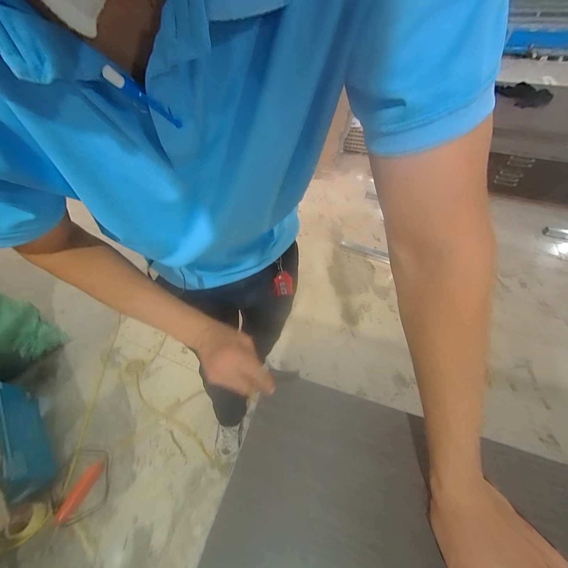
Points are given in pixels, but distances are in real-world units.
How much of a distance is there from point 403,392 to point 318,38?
4.249 feet

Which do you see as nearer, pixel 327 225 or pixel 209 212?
pixel 209 212

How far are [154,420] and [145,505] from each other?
28.7cm

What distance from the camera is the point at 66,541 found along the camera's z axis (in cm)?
84.5

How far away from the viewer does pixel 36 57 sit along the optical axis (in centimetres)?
13.1

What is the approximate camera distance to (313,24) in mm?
151

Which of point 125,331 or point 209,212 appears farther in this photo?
point 125,331

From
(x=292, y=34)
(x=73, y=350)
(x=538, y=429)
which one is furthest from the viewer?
(x=73, y=350)

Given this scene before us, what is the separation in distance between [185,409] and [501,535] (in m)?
1.147

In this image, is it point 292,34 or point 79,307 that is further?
point 79,307

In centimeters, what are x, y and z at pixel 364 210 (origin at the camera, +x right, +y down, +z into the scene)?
(65.9, -60.5, 197.8)

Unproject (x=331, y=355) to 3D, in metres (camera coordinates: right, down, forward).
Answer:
(0.244, 0.373, 1.254)

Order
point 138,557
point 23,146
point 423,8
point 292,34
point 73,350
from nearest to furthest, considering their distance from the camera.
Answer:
1. point 423,8
2. point 292,34
3. point 23,146
4. point 138,557
5. point 73,350

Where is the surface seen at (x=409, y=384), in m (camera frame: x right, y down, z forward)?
(0.587, 0.470, 1.135)

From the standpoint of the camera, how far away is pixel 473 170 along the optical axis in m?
0.174

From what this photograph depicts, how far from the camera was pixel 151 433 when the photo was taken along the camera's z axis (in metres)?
1.046

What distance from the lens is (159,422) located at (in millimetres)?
1068

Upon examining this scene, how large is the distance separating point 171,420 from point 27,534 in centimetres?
50.1

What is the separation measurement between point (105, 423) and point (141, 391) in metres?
0.168

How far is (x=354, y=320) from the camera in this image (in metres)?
1.359

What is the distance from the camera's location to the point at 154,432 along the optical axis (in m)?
1.045

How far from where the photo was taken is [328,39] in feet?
0.505

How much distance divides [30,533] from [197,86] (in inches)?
55.77
